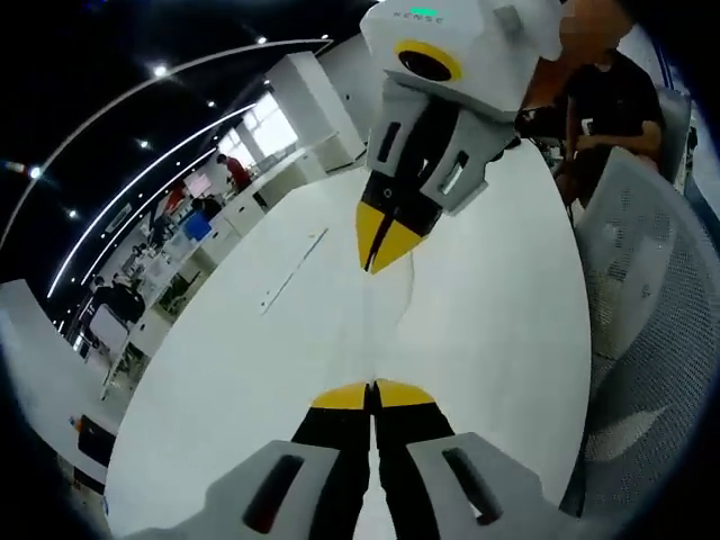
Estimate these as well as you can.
Input: Which is nearer in depth, pixel (372, 150) or pixel (516, 234)?
A) pixel (372, 150)
B) pixel (516, 234)
Output: A
Input: What is the Euclidean distance between pixel (345, 321) and the white table located at (225, 372)?
A) 294 millimeters
B) 167 millimeters
Output: A
Input: Judge whether pixel (170, 232) lies more than 8000 millimeters away from the camera.
A) No
B) Yes
Output: A
